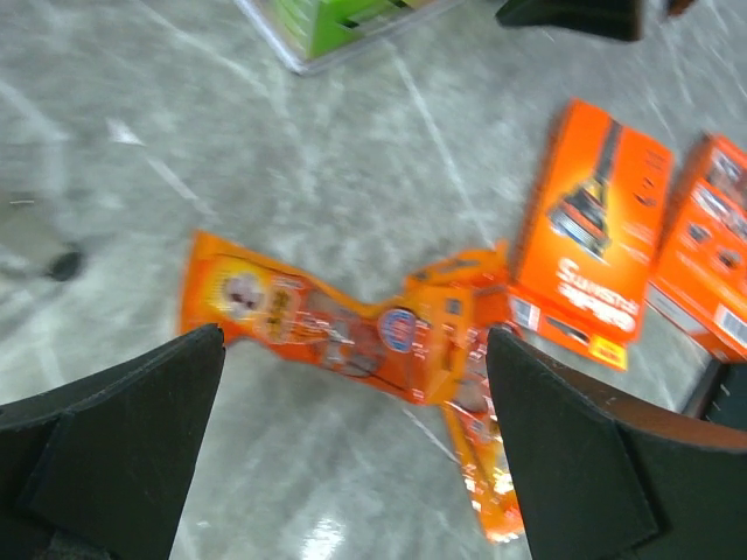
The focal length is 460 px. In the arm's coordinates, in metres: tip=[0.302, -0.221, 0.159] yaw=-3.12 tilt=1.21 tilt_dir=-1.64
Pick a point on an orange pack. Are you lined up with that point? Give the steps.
Orange pack: pixel (592, 228)
Where the gripper would land if lowered vertically: (310, 382)
Gap right in the image ≈ 0.201 m
Gap up in the image ≈ 0.117 m
Image right, in the arm's axes = (cos(yaw), sin(yaw)) = (cos(-3.12), sin(-3.12)) = (-1.000, -0.022)
Image up, in the arm's axes = (-sin(yaw), cos(yaw)) = (0.022, -1.000)
Move = gap right × image right + gap up × image up = 0.201 × (-1.000, -0.022) + 0.117 × (0.022, -1.000) = (-0.198, -0.121) m
Target = tip + move = (0.302, -0.221) + (-0.198, -0.121) = (0.104, -0.342) m
Distance to move = √((-0.198)² + (-0.121)²) = 0.232 m
Lined up (within 0.02 m)? 0.232 ≥ 0.02, so no
